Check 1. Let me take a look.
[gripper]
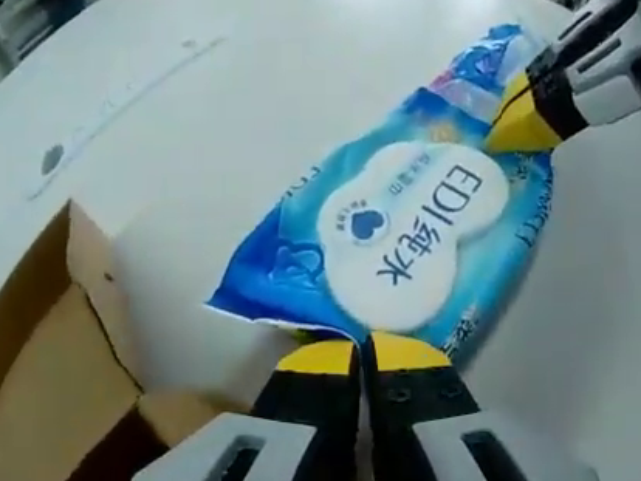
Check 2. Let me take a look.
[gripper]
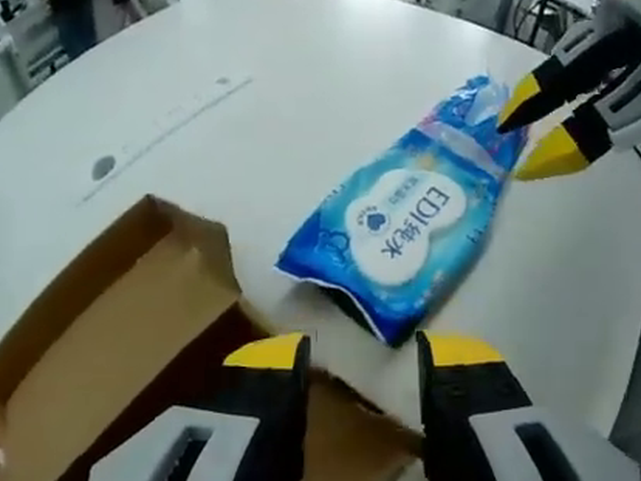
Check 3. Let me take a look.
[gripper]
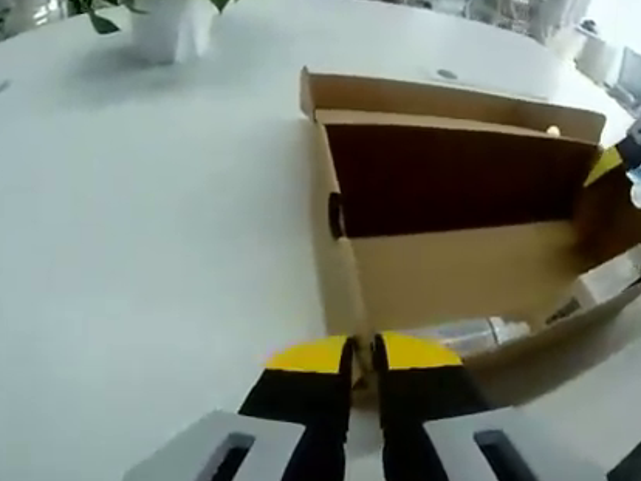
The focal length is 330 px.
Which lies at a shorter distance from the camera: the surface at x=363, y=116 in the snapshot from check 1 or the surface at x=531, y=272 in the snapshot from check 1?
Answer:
the surface at x=531, y=272 in the snapshot from check 1
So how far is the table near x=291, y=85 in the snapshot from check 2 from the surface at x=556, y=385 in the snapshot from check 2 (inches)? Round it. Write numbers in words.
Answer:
eighteen inches
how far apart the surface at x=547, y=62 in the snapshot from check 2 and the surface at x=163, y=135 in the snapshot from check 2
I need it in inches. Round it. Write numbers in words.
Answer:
sixteen inches
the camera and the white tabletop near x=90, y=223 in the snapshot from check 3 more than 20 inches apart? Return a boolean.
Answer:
false
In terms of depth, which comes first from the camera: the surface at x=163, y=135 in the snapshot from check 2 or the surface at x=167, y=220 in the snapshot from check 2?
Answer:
the surface at x=167, y=220 in the snapshot from check 2
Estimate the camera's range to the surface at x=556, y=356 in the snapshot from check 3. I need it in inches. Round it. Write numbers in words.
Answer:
eight inches
